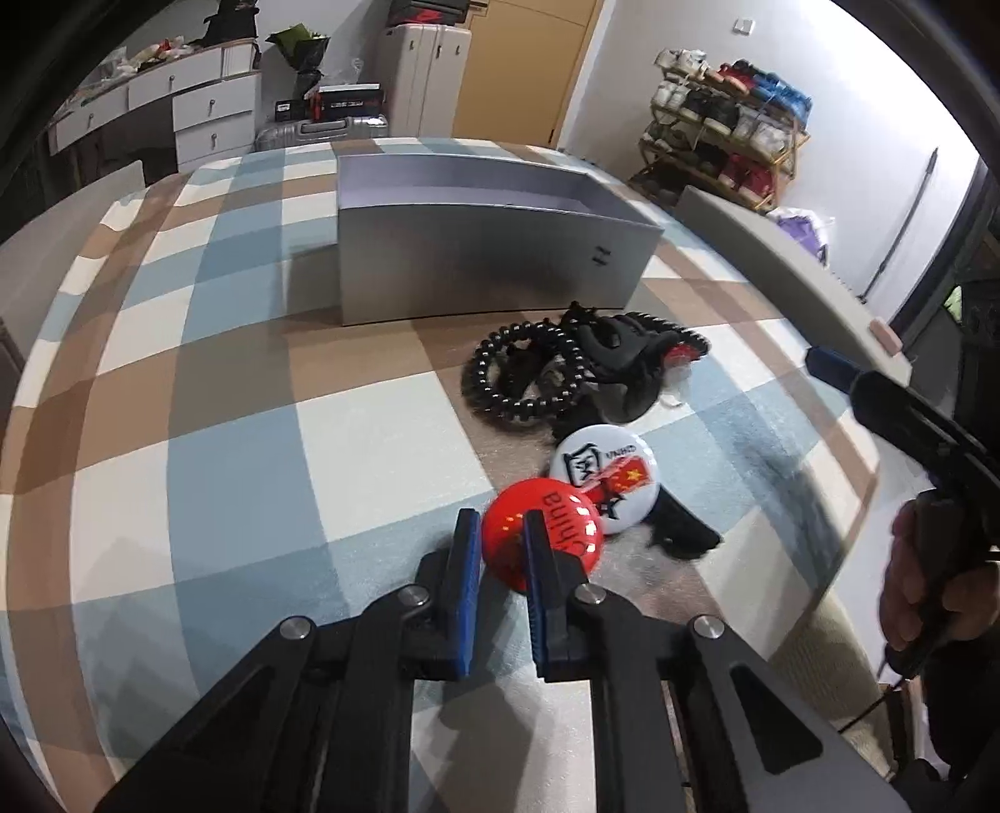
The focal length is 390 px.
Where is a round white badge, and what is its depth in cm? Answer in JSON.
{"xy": [605, 461], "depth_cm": 14.3}
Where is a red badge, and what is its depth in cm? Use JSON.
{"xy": [570, 515], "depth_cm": 12.9}
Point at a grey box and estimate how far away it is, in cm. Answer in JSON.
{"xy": [435, 235], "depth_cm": 15.7}
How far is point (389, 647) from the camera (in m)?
0.063
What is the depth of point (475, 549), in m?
0.102
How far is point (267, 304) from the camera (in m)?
0.179
